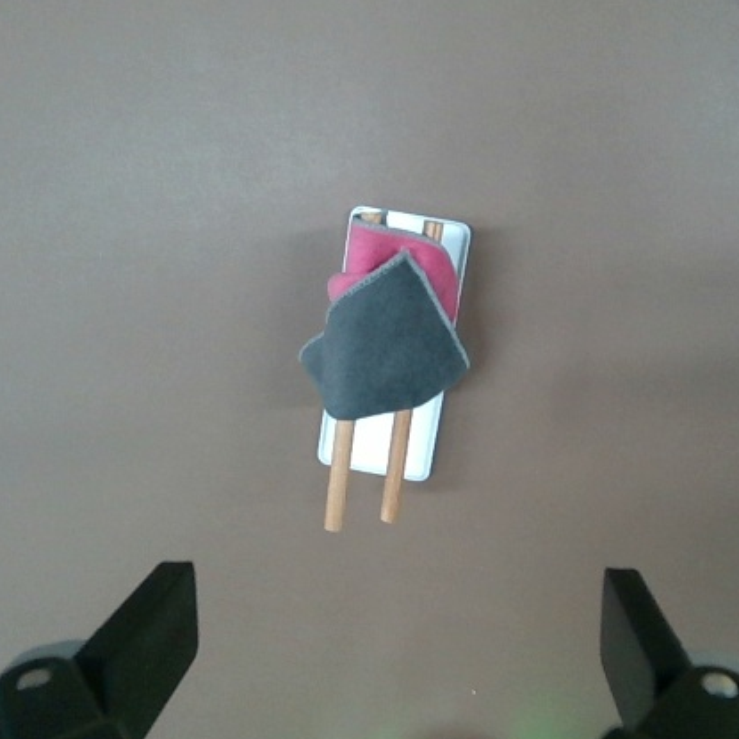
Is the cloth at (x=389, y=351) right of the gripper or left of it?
Looks like left.
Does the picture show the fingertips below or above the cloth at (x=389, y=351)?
The fingertips appear below the cloth at (x=389, y=351) in the picture.
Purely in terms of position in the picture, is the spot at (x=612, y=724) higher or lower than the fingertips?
The spot at (x=612, y=724) is lower in the picture.
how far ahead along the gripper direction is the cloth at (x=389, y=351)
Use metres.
The cloth at (x=389, y=351): 0.335 m.
